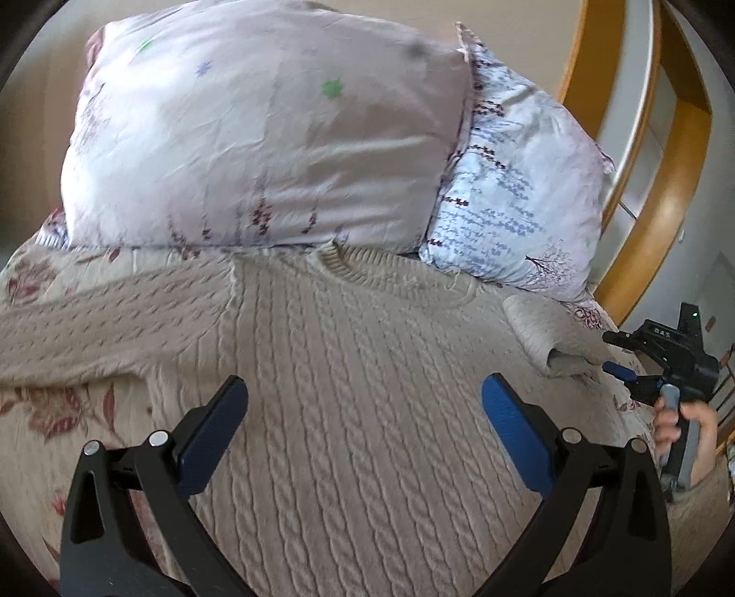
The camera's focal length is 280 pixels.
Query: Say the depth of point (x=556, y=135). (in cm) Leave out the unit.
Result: 35
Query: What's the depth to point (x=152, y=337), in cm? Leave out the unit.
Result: 19
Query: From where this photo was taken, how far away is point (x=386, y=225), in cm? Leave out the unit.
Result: 34
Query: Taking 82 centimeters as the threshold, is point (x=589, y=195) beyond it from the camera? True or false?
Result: false
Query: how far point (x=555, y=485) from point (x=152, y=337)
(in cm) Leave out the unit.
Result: 27
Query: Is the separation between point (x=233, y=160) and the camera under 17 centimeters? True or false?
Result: false
